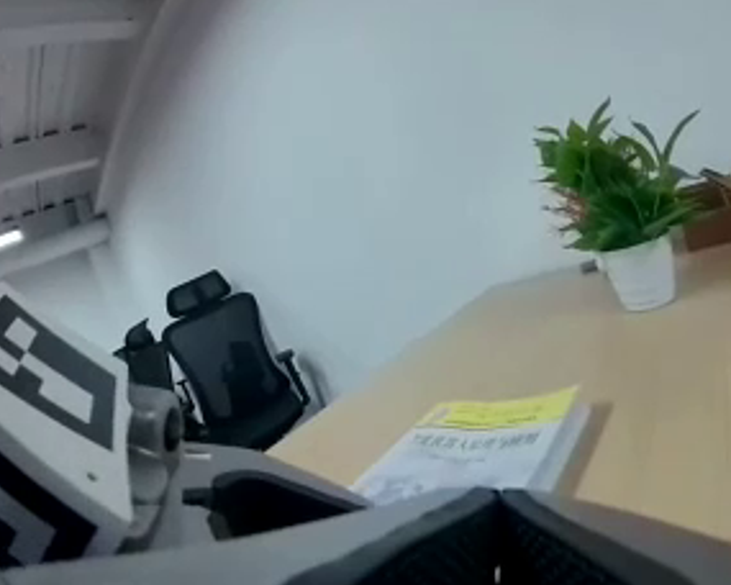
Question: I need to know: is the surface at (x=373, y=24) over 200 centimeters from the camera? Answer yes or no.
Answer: no

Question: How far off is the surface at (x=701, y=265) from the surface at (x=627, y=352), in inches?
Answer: 12.0 inches

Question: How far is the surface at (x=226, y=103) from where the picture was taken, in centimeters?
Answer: 176.8 centimeters

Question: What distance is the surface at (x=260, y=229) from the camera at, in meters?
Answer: 1.862 meters

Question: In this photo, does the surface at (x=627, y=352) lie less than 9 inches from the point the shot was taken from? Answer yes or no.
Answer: no

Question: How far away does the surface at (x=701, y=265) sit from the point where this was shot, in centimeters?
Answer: 46.5 centimeters

